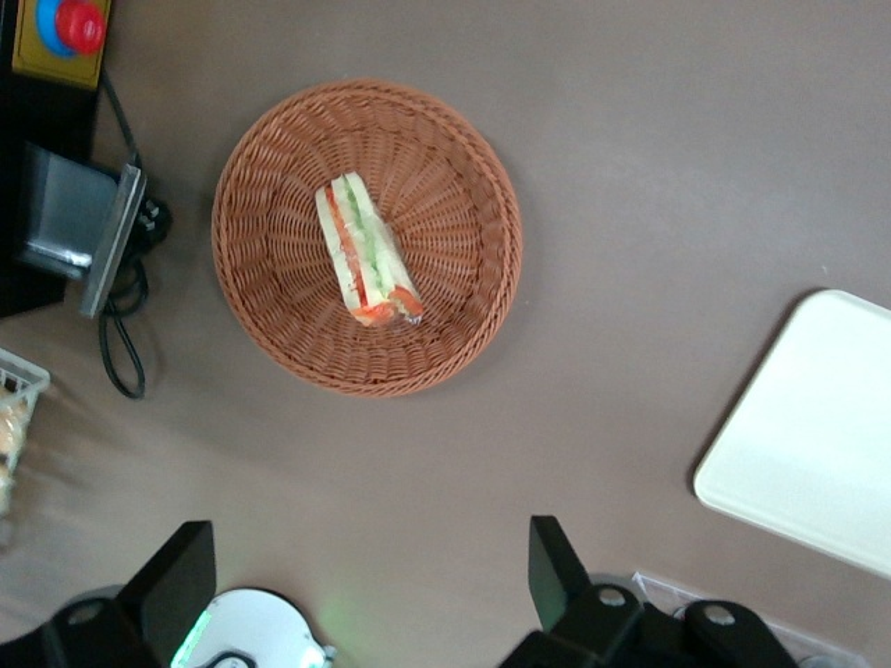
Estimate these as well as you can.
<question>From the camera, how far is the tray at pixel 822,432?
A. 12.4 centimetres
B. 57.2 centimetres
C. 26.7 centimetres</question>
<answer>B.</answer>
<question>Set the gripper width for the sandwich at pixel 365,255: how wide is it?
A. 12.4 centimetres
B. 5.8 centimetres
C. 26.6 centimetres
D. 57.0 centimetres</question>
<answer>B.</answer>
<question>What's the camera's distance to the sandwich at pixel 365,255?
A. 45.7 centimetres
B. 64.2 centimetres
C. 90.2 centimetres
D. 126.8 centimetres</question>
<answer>A.</answer>
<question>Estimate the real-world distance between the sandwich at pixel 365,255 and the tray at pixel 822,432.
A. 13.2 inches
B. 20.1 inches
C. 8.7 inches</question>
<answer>B.</answer>
